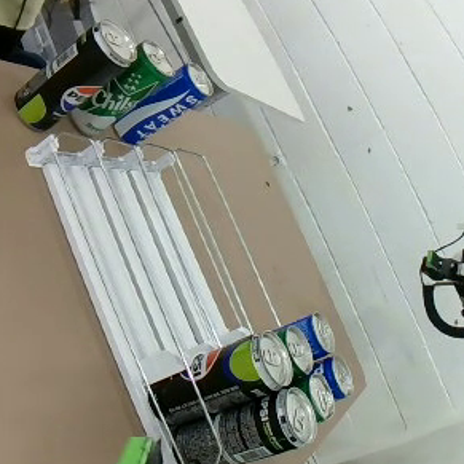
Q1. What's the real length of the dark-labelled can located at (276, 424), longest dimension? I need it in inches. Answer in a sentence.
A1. I make the dark-labelled can located at (276, 424) about 5 inches.

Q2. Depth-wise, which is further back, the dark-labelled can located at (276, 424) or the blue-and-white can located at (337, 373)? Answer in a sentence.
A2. It would be the blue-and-white can.

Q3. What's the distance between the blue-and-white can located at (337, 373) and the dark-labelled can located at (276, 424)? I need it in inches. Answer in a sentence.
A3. The distance is about 7 inches.

